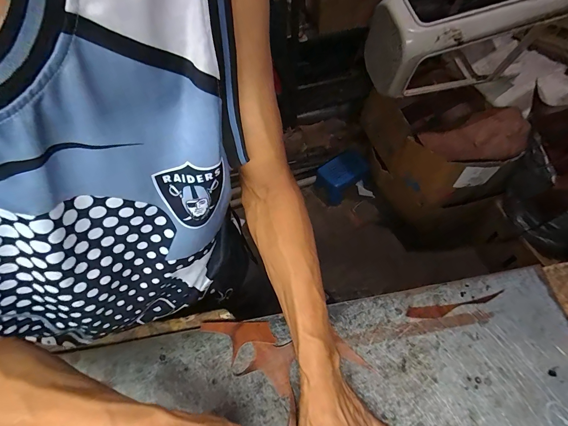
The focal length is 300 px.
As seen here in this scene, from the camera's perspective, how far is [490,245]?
1.31 m

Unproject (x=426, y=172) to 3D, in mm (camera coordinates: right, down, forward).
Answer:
(656, -188, 1372)

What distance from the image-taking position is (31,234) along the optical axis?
0.20 m

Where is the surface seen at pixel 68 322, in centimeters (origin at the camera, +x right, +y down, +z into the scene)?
(-21.2, 10.8, 29.3)

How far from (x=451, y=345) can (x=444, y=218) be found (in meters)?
1.19

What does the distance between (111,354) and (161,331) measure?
0.07m

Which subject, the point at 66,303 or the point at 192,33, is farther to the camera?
the point at 66,303

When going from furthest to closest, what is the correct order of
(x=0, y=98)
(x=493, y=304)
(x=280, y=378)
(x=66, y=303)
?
(x=493, y=304)
(x=280, y=378)
(x=66, y=303)
(x=0, y=98)

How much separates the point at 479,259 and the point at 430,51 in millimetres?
911

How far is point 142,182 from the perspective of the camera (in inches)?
9.45

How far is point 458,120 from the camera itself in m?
1.36

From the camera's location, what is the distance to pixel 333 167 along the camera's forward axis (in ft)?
5.87

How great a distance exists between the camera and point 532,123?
3.964 ft

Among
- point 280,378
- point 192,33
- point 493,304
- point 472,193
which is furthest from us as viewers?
point 472,193

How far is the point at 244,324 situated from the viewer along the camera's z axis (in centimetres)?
41.4

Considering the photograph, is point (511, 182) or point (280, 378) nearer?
point (280, 378)

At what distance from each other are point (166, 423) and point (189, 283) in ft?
0.47

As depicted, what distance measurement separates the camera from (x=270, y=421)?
0.37 meters

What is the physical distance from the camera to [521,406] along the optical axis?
1.205 ft

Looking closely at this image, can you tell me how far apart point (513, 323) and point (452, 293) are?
3.24 inches

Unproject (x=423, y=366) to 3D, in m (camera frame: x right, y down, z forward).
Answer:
(0.184, 0.201, 0.392)

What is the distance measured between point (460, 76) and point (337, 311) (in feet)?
4.53

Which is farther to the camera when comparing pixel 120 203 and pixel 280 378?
pixel 280 378
